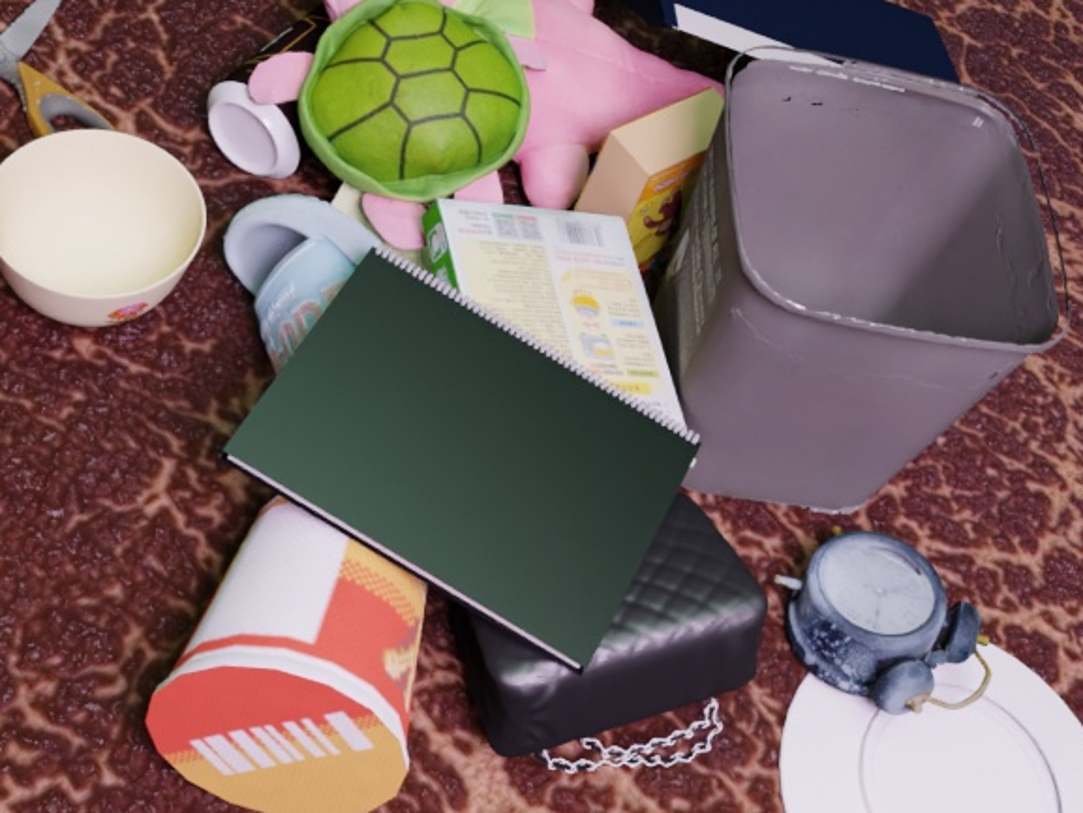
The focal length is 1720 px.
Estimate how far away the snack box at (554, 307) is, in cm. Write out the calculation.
Opposite edges: (427, 262), (693, 432)
Real span: about 18.1 cm
Span in pixels = sqrt((693 - 427)^2 + (432 - 262)^2) = 316 px
Distance from the camera = focal length * real span / span in pixels = 1720 * 18.1 / 316 = 98.5 cm
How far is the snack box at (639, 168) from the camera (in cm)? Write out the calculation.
Opposite edges: (716, 87), (639, 267)
Real span: about 12.5 cm
Span in pixels = sqrt((716 - 639)^2 + (267 - 87)^2) = 196 px
Distance from the camera = focal length * real span / span in pixels = 1720 * 12.5 / 196 = 109.7 cm
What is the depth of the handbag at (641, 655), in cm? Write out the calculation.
Opposite edges: (473, 707), (753, 573)
Real span: about 16.8 cm
Span in pixels = sqrt((753 - 473)^2 + (707 - 573)^2) = 310 px
Distance from the camera = focal length * real span / span in pixels = 1720 * 16.8 / 310 = 93.2 cm
